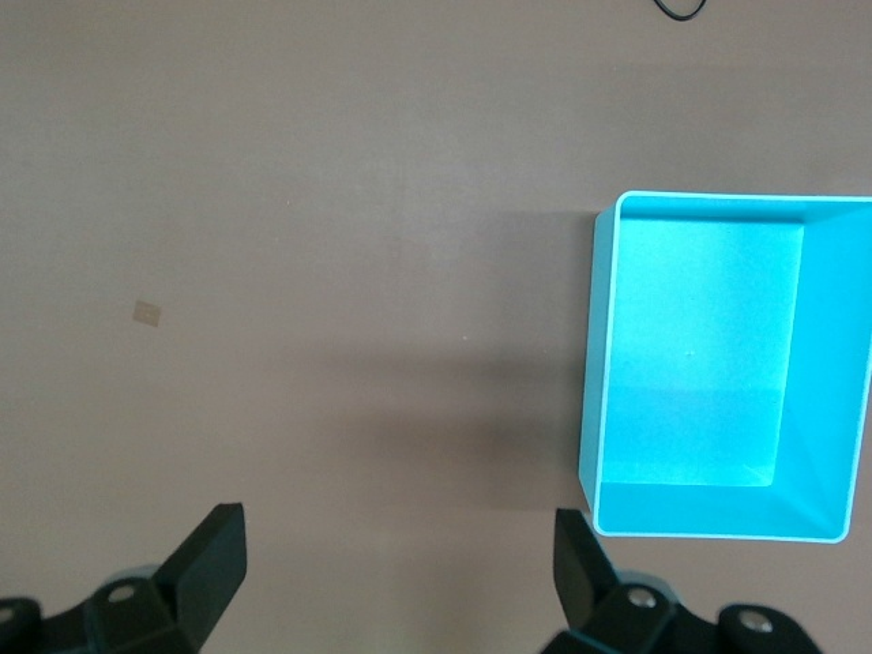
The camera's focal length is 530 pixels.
Q1. Relative to where the hand is now, is the turquoise bin near (598, 357) left or right?
A1. Right

Q2. Is the turquoise bin near (598, 357) beyond where the jaws end up after a 50 cm advance along their pointing direction?
A2. No

